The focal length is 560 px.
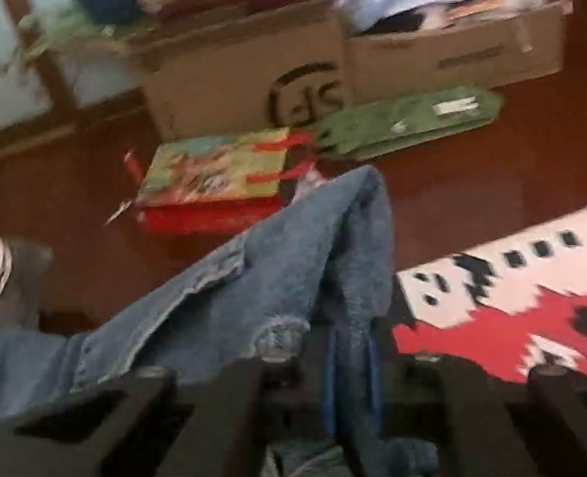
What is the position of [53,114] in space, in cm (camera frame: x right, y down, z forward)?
(-65.7, -32.1, 140.5)

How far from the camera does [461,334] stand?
0.898ft

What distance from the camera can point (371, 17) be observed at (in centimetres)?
104.1

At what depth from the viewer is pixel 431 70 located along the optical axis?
1114 millimetres

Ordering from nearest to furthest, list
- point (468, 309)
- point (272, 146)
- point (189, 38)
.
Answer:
1. point (468, 309)
2. point (189, 38)
3. point (272, 146)

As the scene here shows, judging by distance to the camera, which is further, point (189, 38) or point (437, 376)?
point (189, 38)

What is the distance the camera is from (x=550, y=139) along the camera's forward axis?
105.7cm

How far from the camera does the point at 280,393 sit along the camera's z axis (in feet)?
0.295

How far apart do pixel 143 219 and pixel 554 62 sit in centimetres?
96.3

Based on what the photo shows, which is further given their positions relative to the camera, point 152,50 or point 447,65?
point 447,65

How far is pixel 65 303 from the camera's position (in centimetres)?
105.3

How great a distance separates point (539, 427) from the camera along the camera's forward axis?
7.4 centimetres

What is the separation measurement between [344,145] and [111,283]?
21.06 inches

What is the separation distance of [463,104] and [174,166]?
609 mm

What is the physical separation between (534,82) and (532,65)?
2.22 inches

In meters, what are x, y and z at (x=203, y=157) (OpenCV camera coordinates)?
(-0.179, -0.158, 1.097)

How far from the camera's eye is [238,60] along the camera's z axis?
40.56 inches
